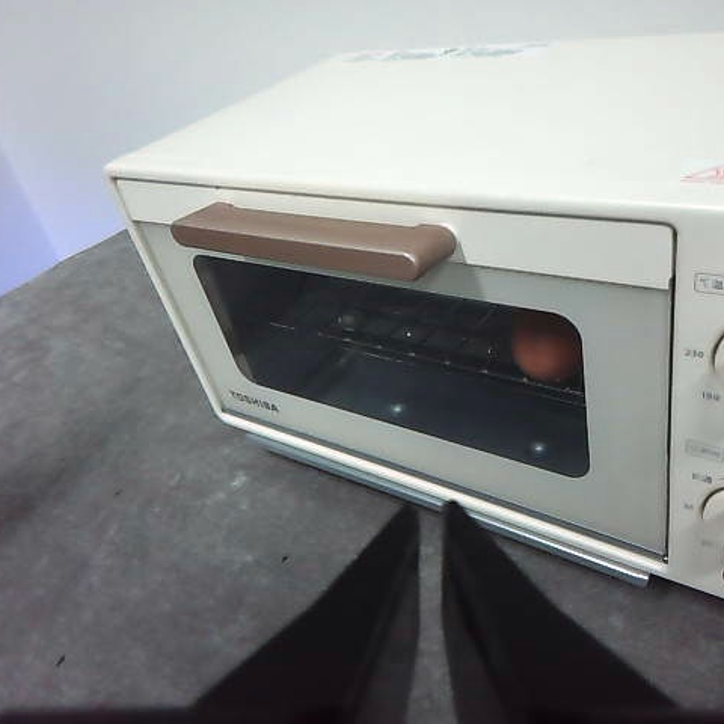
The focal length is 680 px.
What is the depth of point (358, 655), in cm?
7.4
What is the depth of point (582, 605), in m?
0.331
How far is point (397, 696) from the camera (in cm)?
9.4
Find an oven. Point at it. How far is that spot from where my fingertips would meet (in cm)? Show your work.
Where the fingertips would meet: pixel (432, 523), depth ≈ 12.3 cm
Oven: pixel (537, 136), depth ≈ 27.5 cm
Forward = object depth - fingertip depth = 27.5 - 12.3 = 15.2 cm
Right of the fingertips ≈ 4.4 cm
Down from the fingertips ≈ -12.0 cm
Distance = sqrt(forward^2 + right^2 + down^2) = sqrt(15.2^2 + 4.4^2 + (-12.0)^2) = 19.9 cm
